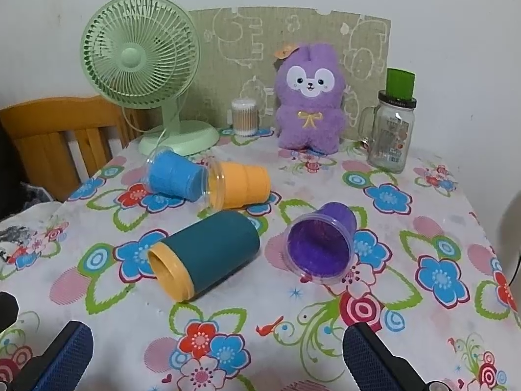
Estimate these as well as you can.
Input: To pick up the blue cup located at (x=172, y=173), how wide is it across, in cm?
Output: 6 centimeters
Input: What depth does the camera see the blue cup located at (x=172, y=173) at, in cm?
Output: 42 centimeters
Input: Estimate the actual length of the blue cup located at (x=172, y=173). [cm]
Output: 9 centimeters
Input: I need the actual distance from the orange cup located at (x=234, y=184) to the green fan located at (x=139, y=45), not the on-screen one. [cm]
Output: 28 centimeters
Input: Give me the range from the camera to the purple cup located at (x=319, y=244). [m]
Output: 0.34 meters
